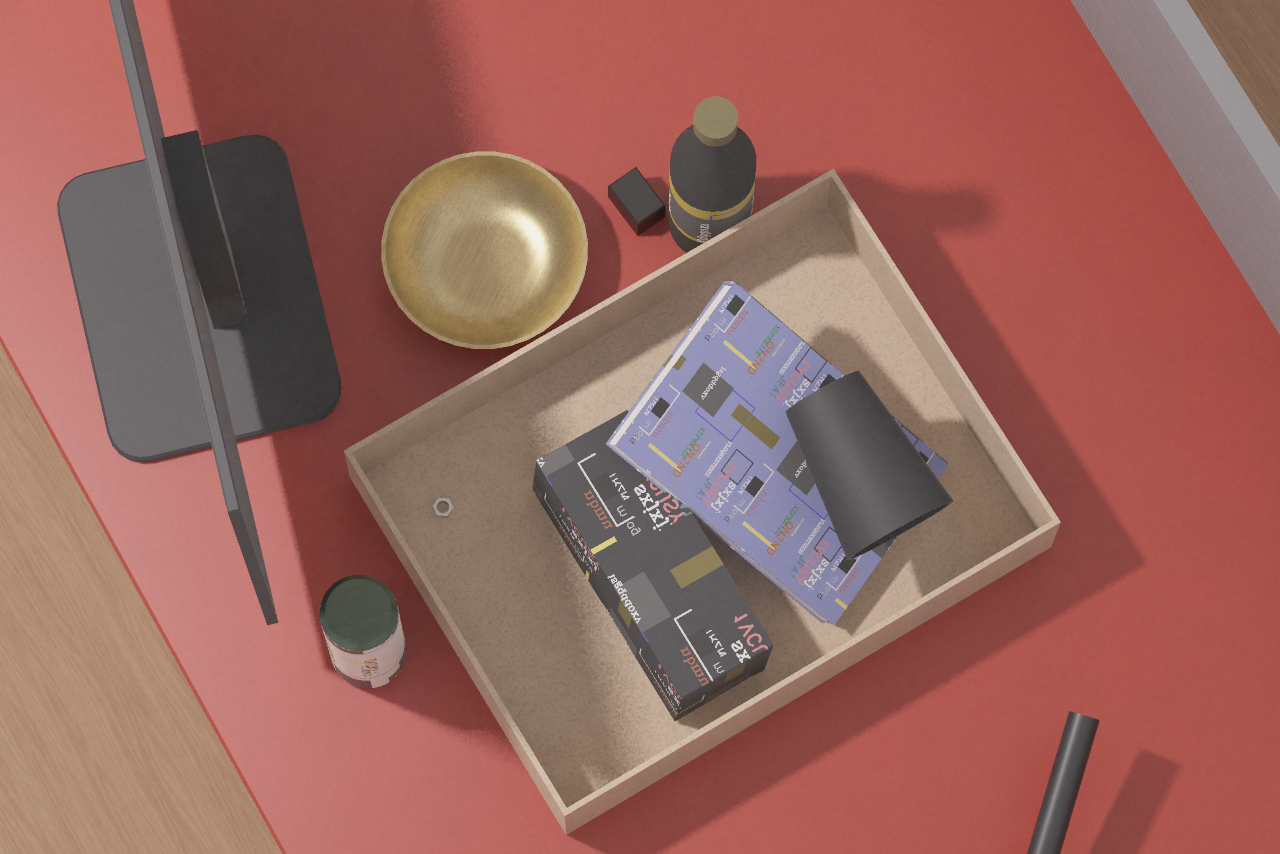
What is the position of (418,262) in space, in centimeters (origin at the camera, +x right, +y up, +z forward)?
(-15.9, 11.8, 331.0)

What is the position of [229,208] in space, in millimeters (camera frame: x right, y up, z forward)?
(-295, 157, 3319)

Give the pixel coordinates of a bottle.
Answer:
(710, 175)

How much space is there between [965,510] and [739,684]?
0.204 meters

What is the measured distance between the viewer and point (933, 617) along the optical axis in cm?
325.4

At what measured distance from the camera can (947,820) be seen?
3.217 meters

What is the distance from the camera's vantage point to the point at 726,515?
3.197 metres

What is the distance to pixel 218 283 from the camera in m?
3.197

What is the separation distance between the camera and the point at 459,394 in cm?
322.7

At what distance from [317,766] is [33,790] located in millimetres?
756

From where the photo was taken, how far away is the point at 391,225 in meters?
3.291

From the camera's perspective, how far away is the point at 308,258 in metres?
3.310

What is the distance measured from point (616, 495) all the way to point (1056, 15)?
0.503 metres

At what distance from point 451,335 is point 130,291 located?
0.234 m

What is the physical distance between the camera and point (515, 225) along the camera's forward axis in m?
3.323

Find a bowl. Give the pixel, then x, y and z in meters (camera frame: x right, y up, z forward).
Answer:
(484, 250), at (-0.112, 0.127, 3.318)
